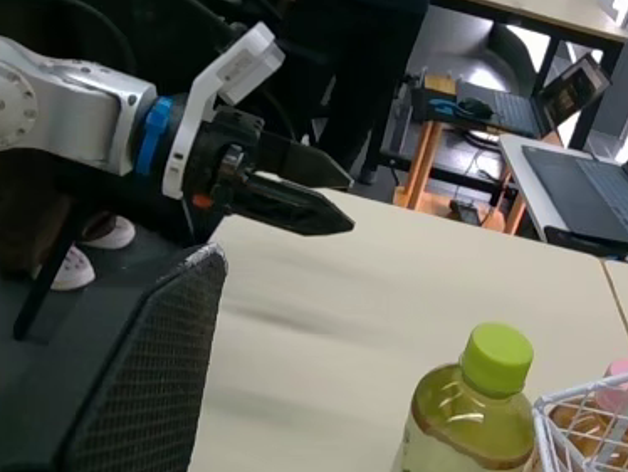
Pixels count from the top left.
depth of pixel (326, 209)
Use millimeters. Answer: About 428 millimeters
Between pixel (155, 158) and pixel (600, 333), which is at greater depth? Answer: Pixel (600, 333)
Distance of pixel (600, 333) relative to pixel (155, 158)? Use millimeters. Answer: About 452 millimeters
